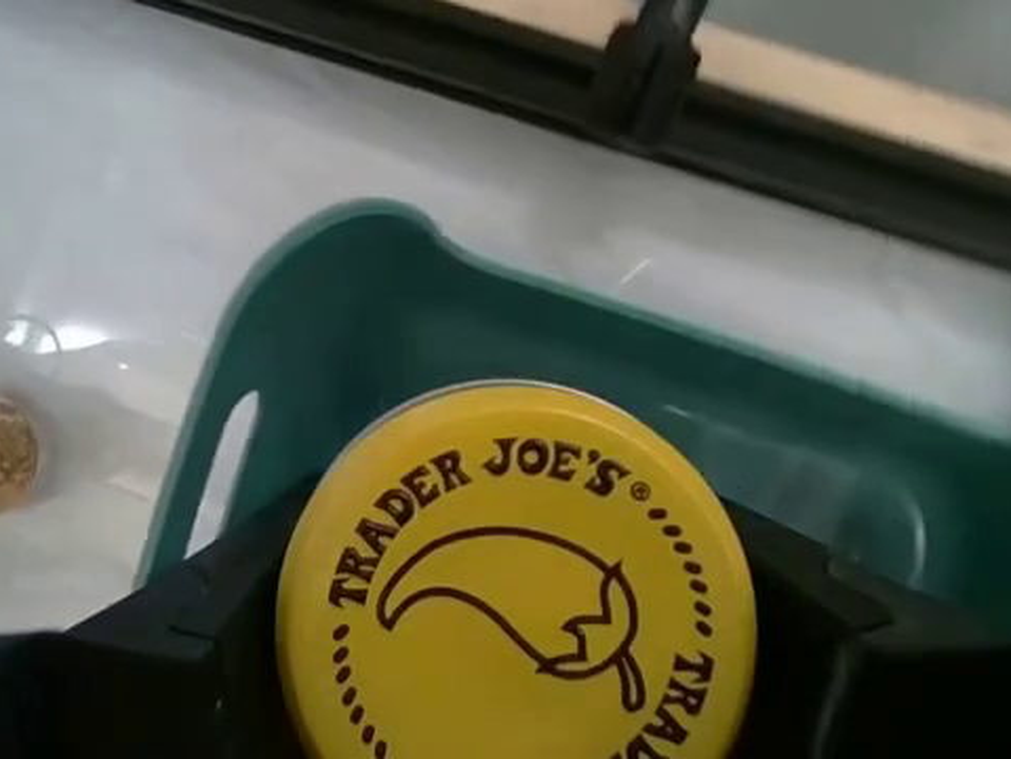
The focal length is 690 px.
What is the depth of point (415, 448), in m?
0.067
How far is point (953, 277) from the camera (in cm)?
19.5
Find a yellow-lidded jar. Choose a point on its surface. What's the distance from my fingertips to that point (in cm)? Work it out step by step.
Where the fingertips would meet: at (492, 497), depth ≈ 10.9 cm
Yellow-lidded jar: at (512, 580), depth ≈ 6.7 cm
Ahead = object depth − fingertip depth = 6.7 − 10.9 = -4.2 cm
Right of the fingertips ≈ -0.2 cm
Down from the fingertips ≈ 0.1 cm
Total distance = √(ahead² + right² + down²) = √((-4.2)² + (-0.2)² + 0.1²) = 4.2 cm
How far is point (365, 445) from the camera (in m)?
0.069
